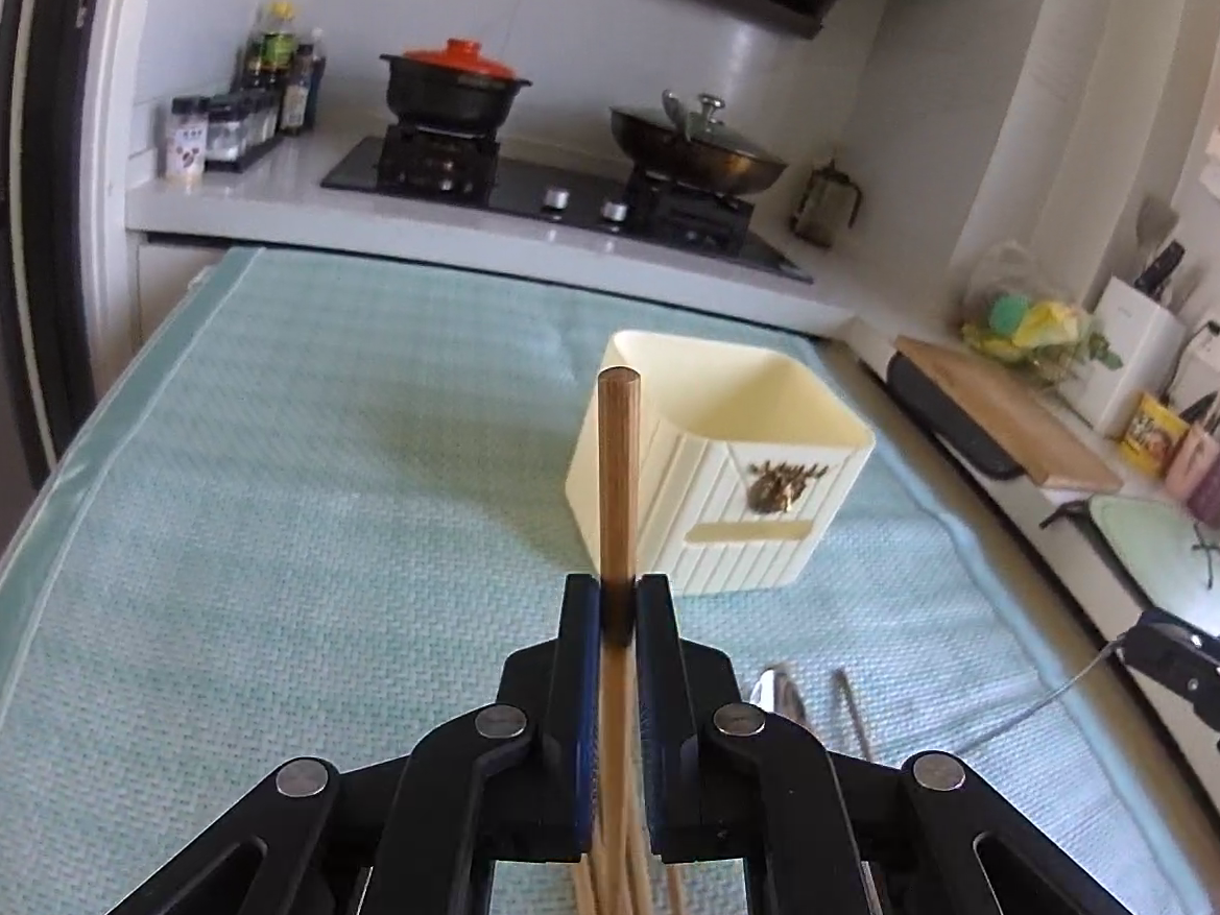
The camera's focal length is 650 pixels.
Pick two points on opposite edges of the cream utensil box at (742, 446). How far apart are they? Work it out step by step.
Real span ≈ 17.1 cm
Edge pixels: (732, 344), (756, 586)
Span in the image = √((756 − 732)² + (586 − 344)²) = 243 px
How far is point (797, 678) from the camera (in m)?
0.37
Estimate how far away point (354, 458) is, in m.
0.43
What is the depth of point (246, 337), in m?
0.51
